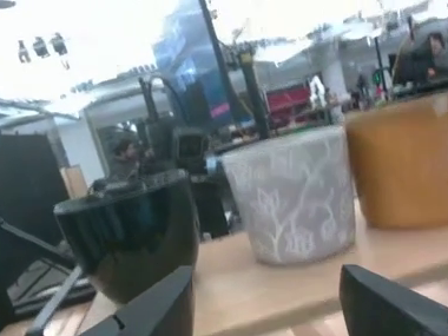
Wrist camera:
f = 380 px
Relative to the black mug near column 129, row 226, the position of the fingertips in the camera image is lower.
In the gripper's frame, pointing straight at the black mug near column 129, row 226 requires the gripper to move down.
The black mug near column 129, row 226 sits 0.271 metres from the camera.
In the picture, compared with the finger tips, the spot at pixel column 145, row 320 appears lower.
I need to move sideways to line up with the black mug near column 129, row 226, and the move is 0.083 metres left.
